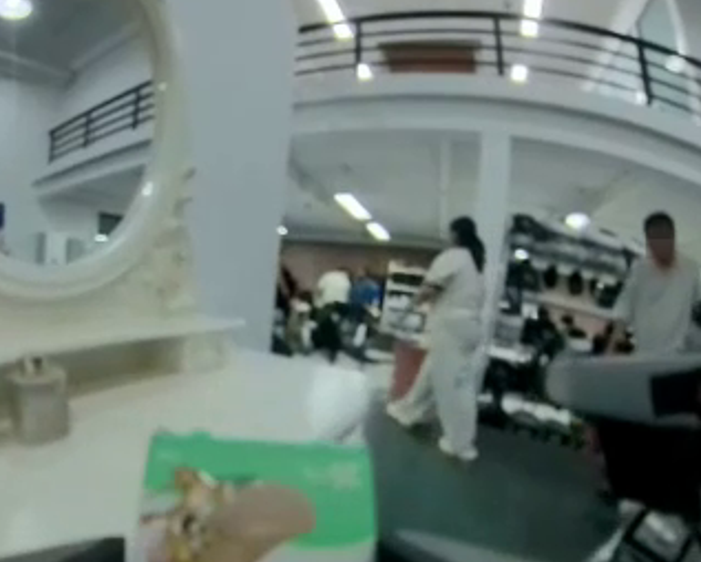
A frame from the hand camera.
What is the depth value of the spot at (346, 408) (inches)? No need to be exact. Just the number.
20
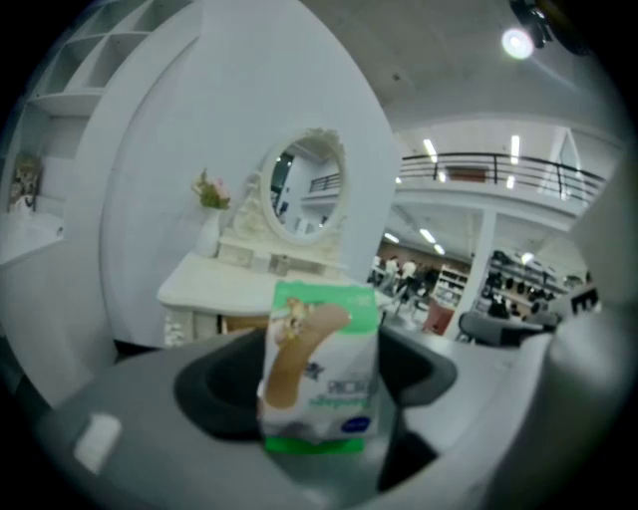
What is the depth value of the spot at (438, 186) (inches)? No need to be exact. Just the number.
90
